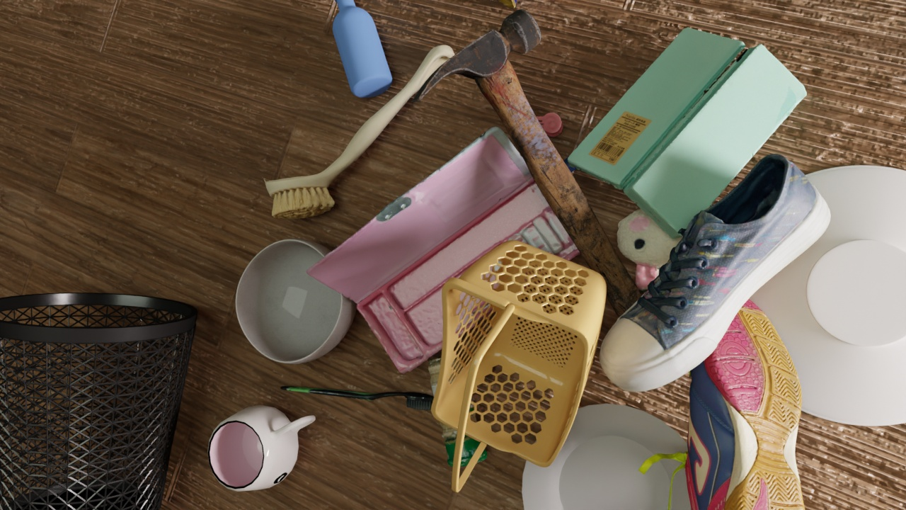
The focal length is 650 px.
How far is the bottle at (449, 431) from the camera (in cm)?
66.5
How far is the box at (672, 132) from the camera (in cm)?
59.4
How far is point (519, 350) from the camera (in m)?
0.495
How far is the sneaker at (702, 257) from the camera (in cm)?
53.9
